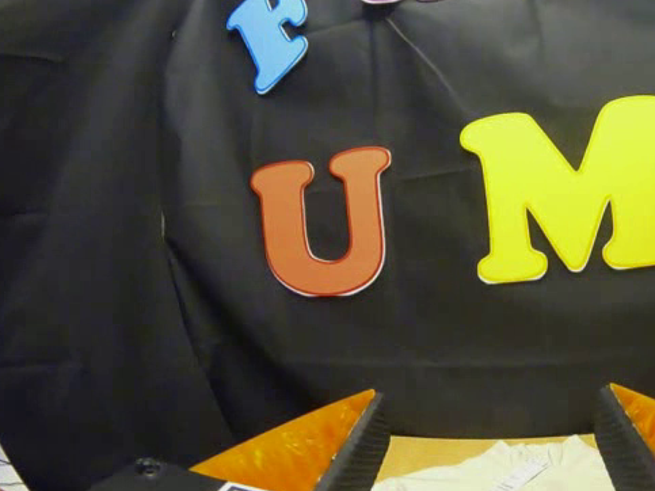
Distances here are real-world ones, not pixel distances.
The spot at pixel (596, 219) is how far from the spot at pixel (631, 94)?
My estimate is 23.3 cm.
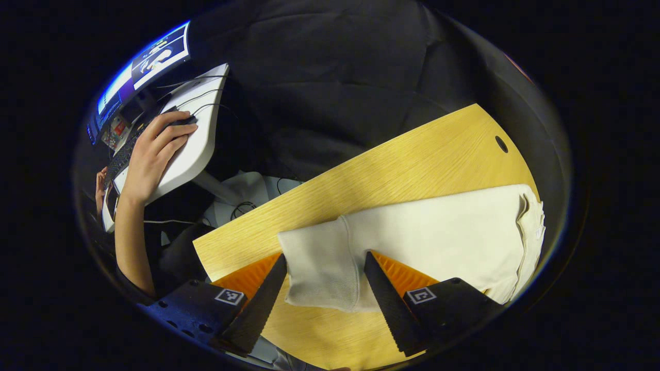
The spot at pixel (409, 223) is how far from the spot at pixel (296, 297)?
My estimate is 13.9 cm.
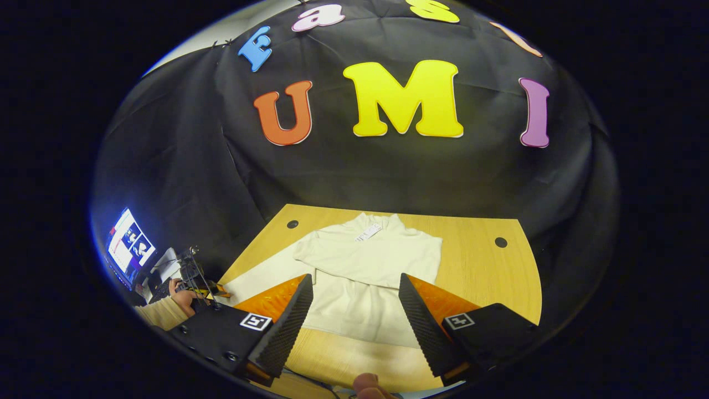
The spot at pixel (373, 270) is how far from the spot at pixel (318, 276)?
My estimate is 17.8 cm.
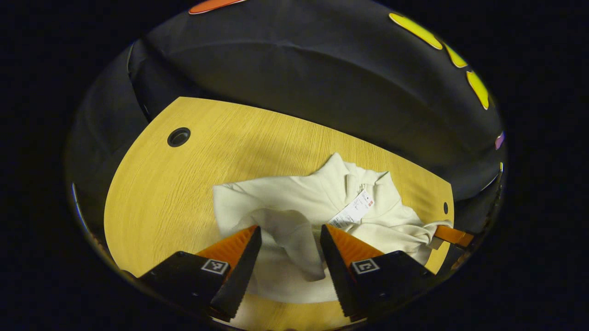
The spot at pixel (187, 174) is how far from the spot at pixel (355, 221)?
My estimate is 27.1 cm.
